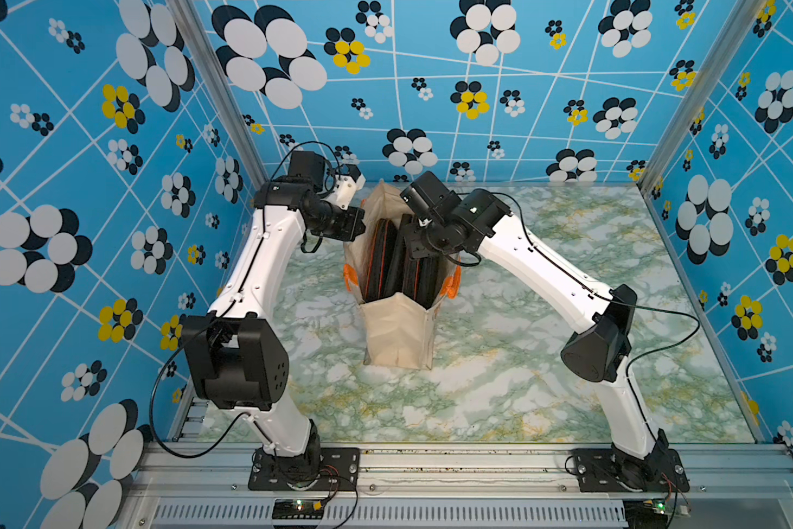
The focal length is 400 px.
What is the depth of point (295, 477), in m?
0.689
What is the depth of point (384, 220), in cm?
93.1
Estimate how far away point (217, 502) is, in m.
0.727
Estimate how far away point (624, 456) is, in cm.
65.7
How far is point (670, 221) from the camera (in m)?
1.147
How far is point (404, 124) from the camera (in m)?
1.114
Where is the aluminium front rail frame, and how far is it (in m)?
(204, 485), 0.737 m
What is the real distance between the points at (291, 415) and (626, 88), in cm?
103.1
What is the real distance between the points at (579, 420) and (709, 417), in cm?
26.5
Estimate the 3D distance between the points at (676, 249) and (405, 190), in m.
0.888
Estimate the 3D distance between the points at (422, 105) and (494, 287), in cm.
51.1
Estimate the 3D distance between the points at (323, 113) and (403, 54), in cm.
27.3
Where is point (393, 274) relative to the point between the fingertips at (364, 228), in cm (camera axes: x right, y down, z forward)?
6.2, 9.6, -1.4
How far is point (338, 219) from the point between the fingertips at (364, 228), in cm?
12.3
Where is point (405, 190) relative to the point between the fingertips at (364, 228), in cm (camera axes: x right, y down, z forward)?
10.1, -6.5, -22.3
